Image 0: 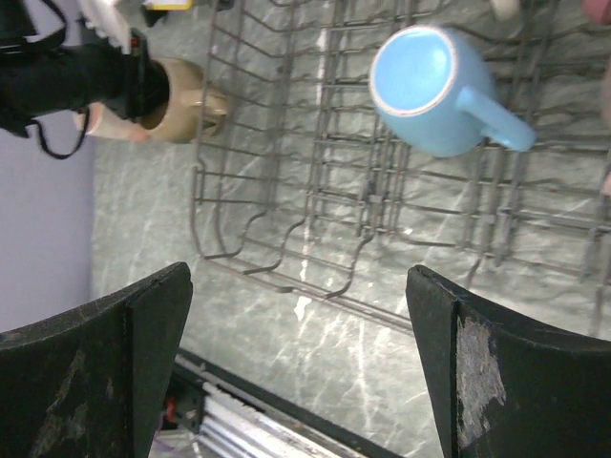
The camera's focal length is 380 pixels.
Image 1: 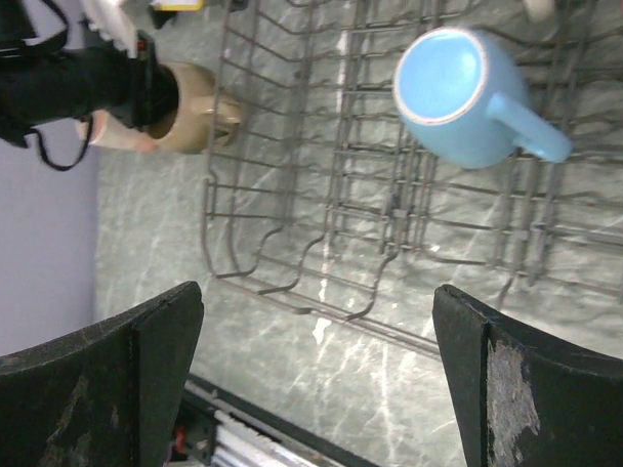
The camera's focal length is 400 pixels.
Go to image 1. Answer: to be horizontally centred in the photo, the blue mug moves left.
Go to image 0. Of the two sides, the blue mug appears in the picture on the right.
